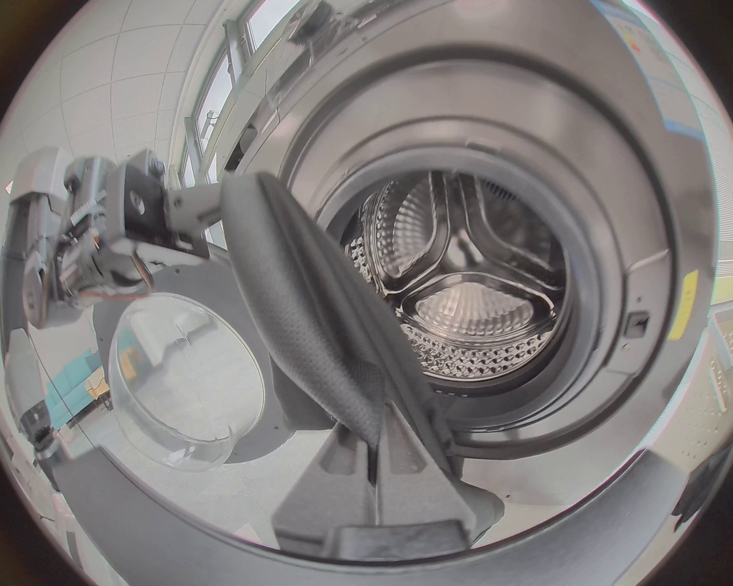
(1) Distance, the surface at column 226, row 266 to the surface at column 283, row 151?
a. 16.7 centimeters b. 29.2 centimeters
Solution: a
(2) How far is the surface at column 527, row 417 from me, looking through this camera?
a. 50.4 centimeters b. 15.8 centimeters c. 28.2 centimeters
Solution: b
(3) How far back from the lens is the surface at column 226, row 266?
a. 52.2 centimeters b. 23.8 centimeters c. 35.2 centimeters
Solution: b
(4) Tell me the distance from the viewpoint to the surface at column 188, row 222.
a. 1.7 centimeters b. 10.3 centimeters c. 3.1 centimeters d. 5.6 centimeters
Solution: b
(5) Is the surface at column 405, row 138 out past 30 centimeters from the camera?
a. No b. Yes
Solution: a
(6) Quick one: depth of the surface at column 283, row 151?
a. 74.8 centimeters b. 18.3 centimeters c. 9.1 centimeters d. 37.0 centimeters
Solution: b
